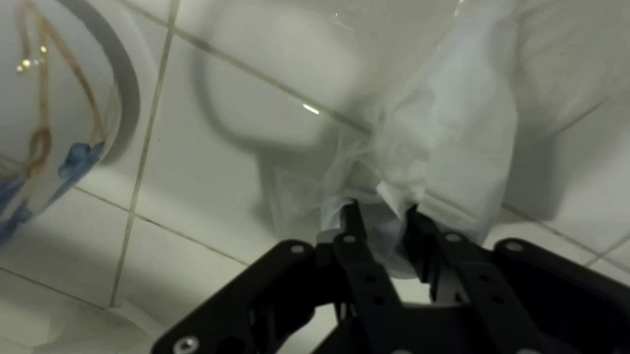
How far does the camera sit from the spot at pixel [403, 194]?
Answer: 147 millimeters
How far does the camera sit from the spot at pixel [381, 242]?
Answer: 152 millimeters
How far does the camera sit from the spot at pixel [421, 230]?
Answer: 139 millimeters
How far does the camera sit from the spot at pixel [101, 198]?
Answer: 207 millimeters
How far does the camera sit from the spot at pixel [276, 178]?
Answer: 181 millimeters
